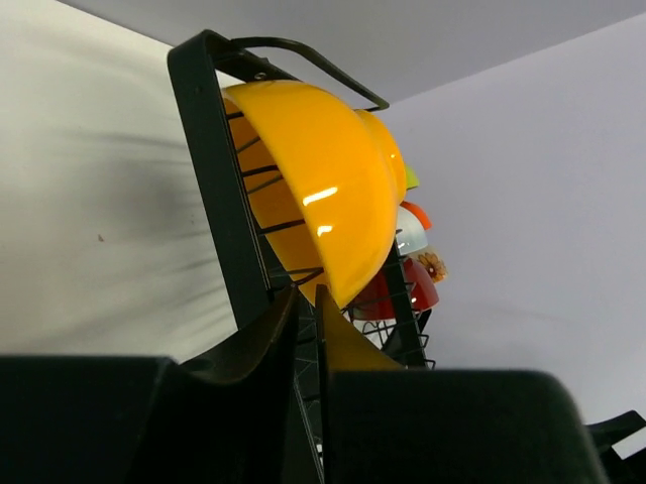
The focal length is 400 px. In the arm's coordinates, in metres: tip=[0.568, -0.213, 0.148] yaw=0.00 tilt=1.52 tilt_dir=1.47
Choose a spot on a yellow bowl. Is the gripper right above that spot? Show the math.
Yellow bowl: at (335, 186)
Going straight down, the gripper lands at: (80, 340)
Gap right in the image ≈ -0.019 m, after correcting for the viewing angle (in raw pixels, the point is right of the landing spot)
Gap up in the image ≈ 0.029 m
Image right, in the arm's axes = (cos(yaw), sin(yaw)) = (cos(0.00), sin(0.00)) = (1.000, 0.000)
Image up, in the arm's axes = (-sin(yaw), cos(yaw)) = (0.000, 1.000)
Move = gap right × image right + gap up × image up = -0.019 × (1.000, 0.000) + 0.029 × (0.000, 1.000) = (-0.019, 0.029) m
New position = tip + move = (0.568, -0.213) + (-0.019, 0.029) = (0.549, -0.184) m
Length of the move = √((-0.019)² + 0.029²) = 0.035 m
Lined up (within 0.02 m)? 0.035 ≥ 0.02, so no
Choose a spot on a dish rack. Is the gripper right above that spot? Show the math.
Dish rack: at (254, 274)
Going straight down, the gripper lands at: (80, 340)
Gap right in the image ≈ -0.015 m, after correcting for the viewing angle (in raw pixels, the point is right of the landing spot)
Gap up in the image ≈ 0.002 m
Image right, in the arm's axes = (cos(yaw), sin(yaw)) = (cos(0.00), sin(0.00)) = (1.000, 0.000)
Image up, in the arm's axes = (-sin(yaw), cos(yaw)) = (0.000, 1.000)
Move = gap right × image right + gap up × image up = -0.015 × (1.000, 0.000) + 0.002 × (0.000, 1.000) = (-0.015, 0.002) m
New position = tip + move = (0.568, -0.213) + (-0.015, 0.002) = (0.553, -0.211) m
Length of the move = √((-0.015)² + 0.002²) = 0.015 m
Lined up (within 0.02 m)? 0.015 < 0.02, so yes
